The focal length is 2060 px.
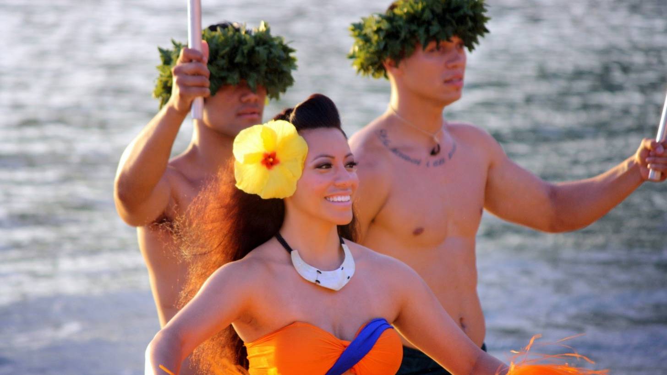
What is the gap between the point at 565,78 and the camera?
104 feet

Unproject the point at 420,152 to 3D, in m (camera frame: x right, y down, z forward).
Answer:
(0.43, -0.17, 10.30)

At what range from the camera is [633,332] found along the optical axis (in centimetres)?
1728

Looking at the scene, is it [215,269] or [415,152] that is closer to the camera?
[215,269]

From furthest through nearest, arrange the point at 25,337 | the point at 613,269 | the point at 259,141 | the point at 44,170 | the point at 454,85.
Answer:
1. the point at 44,170
2. the point at 613,269
3. the point at 25,337
4. the point at 454,85
5. the point at 259,141

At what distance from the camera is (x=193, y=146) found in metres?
9.87

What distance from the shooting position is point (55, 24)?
1494 inches

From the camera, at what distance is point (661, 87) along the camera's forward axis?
3075cm

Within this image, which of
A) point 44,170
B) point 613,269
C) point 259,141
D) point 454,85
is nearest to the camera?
point 259,141

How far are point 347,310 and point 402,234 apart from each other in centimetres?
290

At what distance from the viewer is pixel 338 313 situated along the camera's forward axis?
6.95 meters

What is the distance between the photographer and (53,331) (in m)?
17.2

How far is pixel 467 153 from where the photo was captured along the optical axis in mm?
10477

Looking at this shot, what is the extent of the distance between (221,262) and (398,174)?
2952 millimetres

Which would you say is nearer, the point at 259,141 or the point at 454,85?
the point at 259,141

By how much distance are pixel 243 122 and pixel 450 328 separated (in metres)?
2.80

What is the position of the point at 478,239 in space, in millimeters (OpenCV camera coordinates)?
(1528, 553, 21750)

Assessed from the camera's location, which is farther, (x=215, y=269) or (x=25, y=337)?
(x=25, y=337)

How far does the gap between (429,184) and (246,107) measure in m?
1.00

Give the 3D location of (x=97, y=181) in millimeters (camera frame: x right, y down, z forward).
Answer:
(-2748, -67, 24016)

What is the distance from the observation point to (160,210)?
9.09m

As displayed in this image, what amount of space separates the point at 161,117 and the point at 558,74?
79.2 ft

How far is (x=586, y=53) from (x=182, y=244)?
2641 centimetres
